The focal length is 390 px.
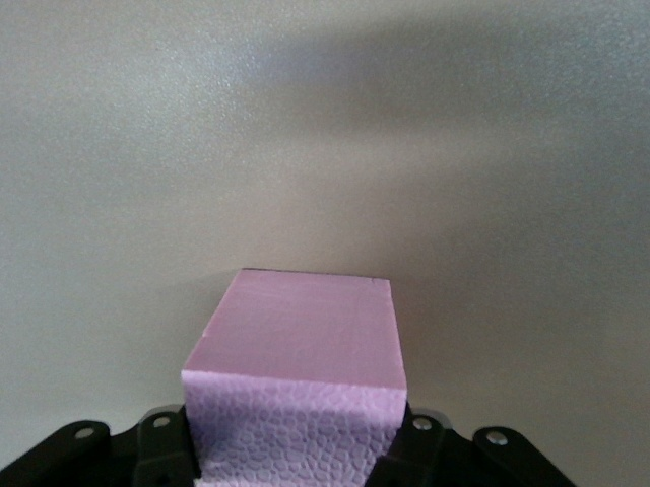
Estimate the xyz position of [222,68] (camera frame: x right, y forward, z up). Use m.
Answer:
(-0.035, 0.131, 0.060)

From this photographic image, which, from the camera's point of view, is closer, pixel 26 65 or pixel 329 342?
pixel 329 342

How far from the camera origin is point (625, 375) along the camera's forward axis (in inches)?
6.52

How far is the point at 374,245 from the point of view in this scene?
0.497 ft

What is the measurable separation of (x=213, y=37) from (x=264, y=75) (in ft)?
0.066

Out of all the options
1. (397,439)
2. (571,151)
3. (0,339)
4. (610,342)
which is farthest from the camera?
(0,339)

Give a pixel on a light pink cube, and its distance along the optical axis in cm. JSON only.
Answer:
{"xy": [298, 381], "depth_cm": 9.8}

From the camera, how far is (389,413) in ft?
0.331

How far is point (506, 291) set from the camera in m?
0.155

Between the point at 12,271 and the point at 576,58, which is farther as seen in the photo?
the point at 12,271

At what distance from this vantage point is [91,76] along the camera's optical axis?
5.32 inches

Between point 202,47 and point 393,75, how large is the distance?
6.4 centimetres

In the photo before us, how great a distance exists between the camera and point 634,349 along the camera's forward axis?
0.527 feet

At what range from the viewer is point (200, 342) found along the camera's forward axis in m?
0.111

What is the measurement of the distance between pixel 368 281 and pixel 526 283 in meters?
0.062

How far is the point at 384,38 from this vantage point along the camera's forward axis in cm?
12.5

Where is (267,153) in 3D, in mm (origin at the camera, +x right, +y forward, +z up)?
(-22, 141, 34)

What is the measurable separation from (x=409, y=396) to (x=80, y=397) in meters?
0.158
